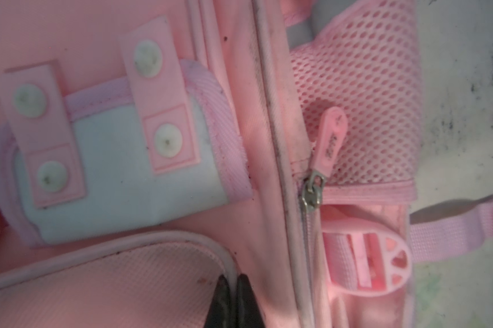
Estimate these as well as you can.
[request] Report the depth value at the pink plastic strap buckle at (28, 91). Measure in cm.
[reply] Around 8.2 centimetres
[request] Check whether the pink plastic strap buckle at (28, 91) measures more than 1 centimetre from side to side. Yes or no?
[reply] Yes
